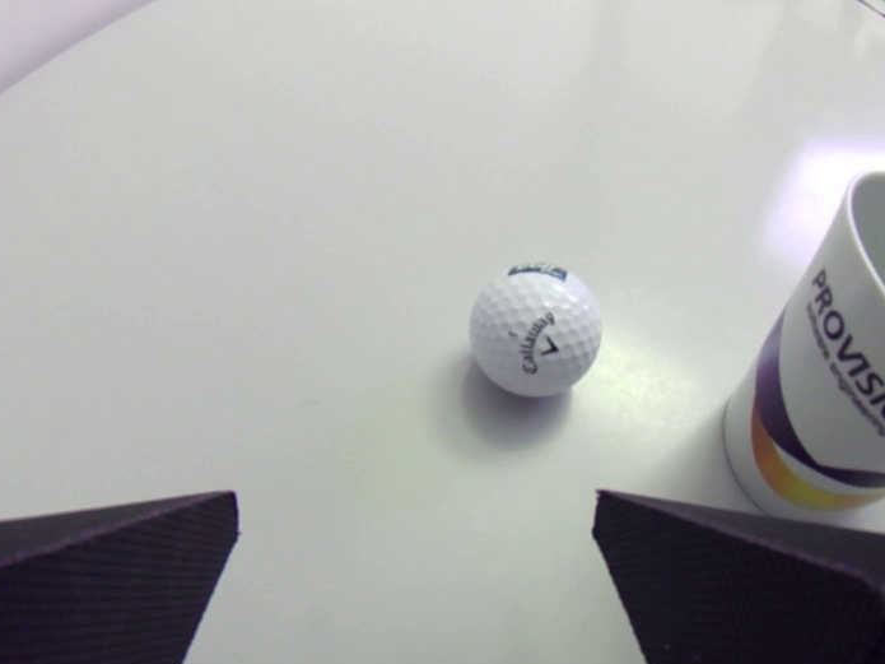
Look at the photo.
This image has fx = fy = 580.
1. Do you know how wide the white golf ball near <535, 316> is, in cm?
The estimated width of the white golf ball near <535, 316> is 4.0 cm.
